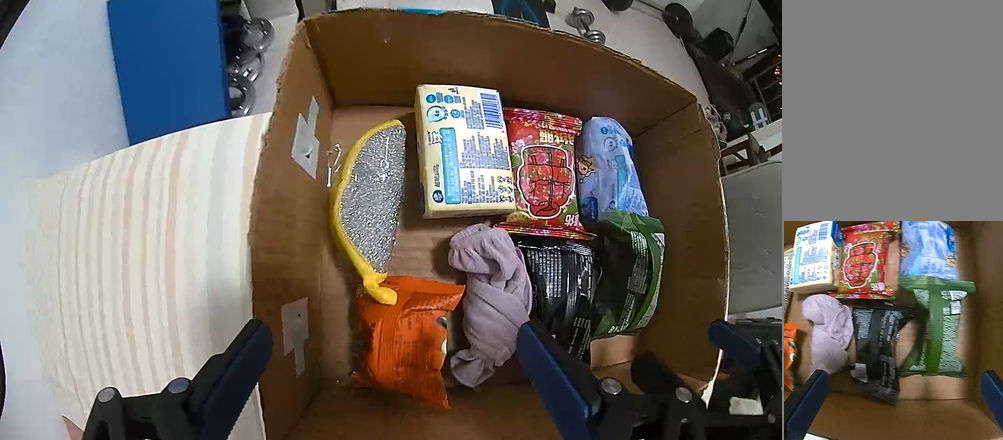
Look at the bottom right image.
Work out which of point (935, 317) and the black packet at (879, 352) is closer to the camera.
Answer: point (935, 317)
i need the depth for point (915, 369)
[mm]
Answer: 185 mm
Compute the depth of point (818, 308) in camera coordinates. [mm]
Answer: 193 mm
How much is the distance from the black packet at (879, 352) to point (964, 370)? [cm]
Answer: 9.6 cm
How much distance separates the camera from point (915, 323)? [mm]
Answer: 216 mm
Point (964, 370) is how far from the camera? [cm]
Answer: 18.7 cm
